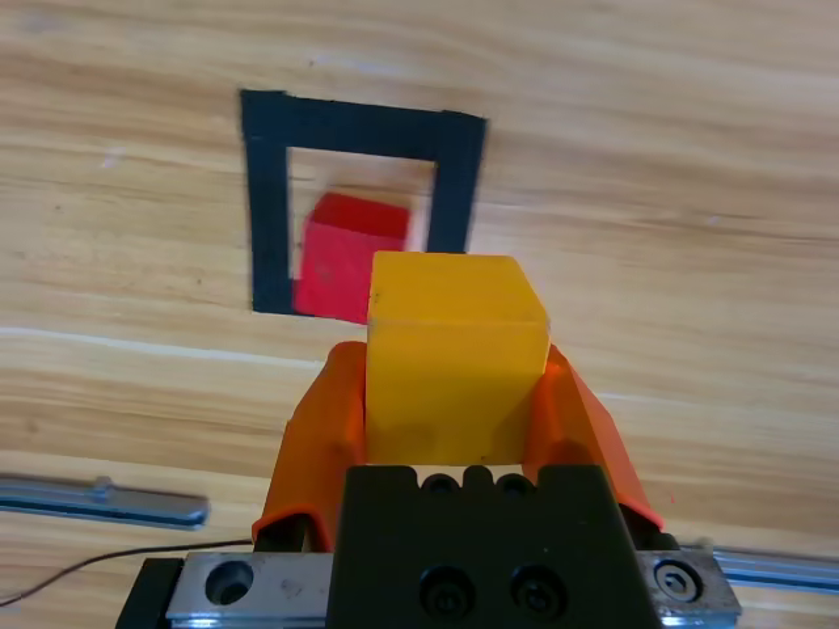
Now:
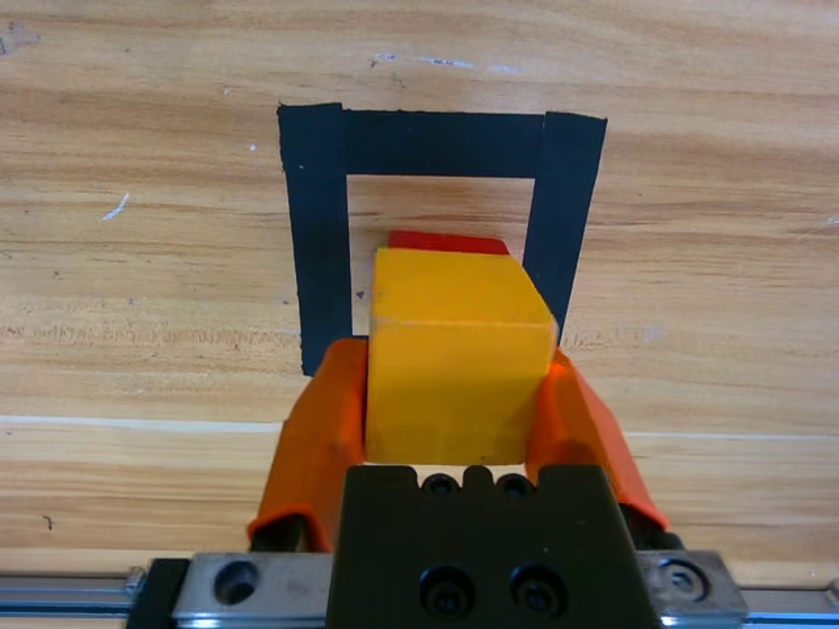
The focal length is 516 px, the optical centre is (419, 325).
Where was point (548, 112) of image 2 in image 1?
[444, 110]
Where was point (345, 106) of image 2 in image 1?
[290, 94]
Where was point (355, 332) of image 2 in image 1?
[291, 275]
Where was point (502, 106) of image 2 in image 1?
[408, 103]
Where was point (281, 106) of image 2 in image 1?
[242, 90]
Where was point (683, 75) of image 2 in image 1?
[545, 89]
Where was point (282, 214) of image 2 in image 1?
[239, 174]
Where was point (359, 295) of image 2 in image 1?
[297, 245]
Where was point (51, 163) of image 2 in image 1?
[62, 119]
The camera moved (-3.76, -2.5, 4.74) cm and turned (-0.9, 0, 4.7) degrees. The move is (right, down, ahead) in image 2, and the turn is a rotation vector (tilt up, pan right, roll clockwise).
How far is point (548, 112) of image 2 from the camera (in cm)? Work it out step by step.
In image 1: (444, 110)
Lens distortion: small
Corrected for the turn = (444, 110) rotated by (0.9, 0, -4.7) degrees = (426, 99)
Shift in x = 426 − 548 = -122 px
Pixels from centre = 426 − 419 = 7 px
Depth = (focal length × move right − pixels from centre × move ahead) ÷ shift = (516 × (-3.76) − 7 × 4.74) ÷ (-122) = (-1940.16 − 33.18) ÷ (-122) = -1973.34 ÷ (-122) = 16.2 cm
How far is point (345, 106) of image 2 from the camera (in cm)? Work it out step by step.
In image 1: (290, 94)
Lens distortion: small
Corrected for the turn = (290, 94) rotated by (0.9, 0, -4.7) degrees = (270, 96)
Shift in x = 270 − 345 = -75 px
Pixels from centre = 270 − 419 = -149 px
Depth = (focal length × move right − pixels from centre × move ahead) ÷ shift = (516 × (-3.76) − (-149) × 4.74) ÷ (-75) = (-1940.16 − (-706.26)) ÷ (-75) = -1233.9 ÷ (-75) = 16.5 cm
